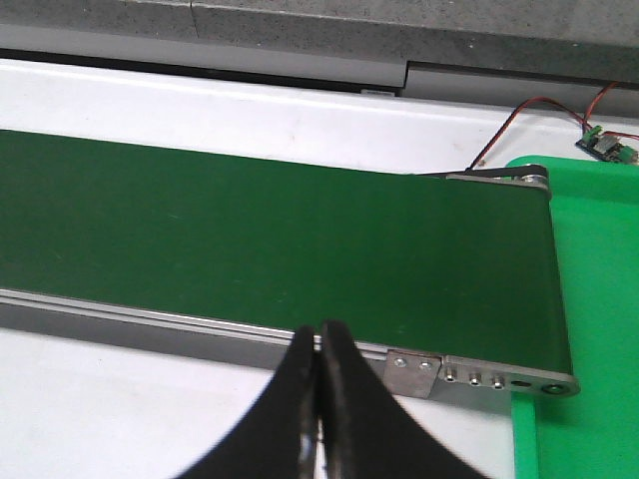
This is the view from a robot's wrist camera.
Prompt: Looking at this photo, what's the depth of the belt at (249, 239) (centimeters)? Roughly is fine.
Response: About 35 centimetres.

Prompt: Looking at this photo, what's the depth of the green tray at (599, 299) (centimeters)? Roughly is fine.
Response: About 40 centimetres.

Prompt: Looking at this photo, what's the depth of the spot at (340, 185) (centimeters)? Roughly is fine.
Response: About 38 centimetres.

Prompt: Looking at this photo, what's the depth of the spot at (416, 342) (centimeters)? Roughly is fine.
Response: About 31 centimetres.

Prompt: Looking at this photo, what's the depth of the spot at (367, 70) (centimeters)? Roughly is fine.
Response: About 54 centimetres.

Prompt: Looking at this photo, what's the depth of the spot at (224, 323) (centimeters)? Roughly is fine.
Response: About 32 centimetres.

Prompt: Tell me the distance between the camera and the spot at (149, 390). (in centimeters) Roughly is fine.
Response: About 36 centimetres.

